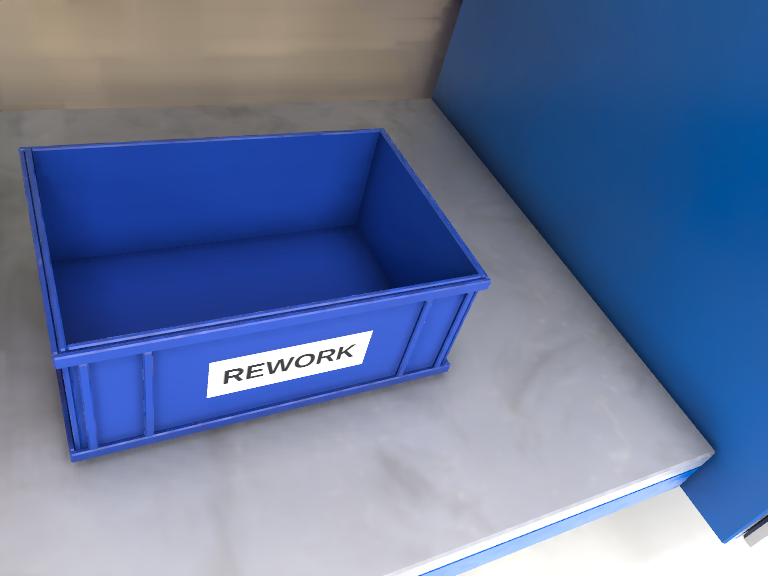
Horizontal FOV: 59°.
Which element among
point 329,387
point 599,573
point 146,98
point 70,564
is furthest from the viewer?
point 146,98

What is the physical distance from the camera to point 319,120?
82.3cm

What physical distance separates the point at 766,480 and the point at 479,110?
508mm

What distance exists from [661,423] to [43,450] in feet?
1.650

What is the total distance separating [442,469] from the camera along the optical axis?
1.712ft

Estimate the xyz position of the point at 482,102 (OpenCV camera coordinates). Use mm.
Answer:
(120, -227, 827)

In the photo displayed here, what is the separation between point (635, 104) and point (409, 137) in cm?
29.8

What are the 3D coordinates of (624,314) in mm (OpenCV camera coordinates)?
(239, 26, 673)

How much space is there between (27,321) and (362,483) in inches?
11.40

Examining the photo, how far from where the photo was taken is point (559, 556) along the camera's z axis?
2.436 feet

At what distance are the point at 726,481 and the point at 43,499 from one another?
0.546 m

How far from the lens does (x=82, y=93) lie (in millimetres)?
762

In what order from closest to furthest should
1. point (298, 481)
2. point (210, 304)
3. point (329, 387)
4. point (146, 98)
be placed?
1. point (298, 481)
2. point (329, 387)
3. point (210, 304)
4. point (146, 98)

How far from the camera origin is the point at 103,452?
460mm

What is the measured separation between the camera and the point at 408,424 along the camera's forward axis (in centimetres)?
54.4

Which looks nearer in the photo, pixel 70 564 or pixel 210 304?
pixel 70 564

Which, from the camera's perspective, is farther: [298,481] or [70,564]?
[298,481]

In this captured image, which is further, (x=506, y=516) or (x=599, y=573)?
(x=599, y=573)

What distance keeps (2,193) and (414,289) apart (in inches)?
15.90

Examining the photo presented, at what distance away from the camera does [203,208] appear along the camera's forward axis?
23.33 inches

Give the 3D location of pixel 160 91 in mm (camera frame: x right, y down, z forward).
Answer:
(-264, -232, 800)

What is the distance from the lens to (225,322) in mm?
420

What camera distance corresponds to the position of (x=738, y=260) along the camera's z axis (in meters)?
0.553
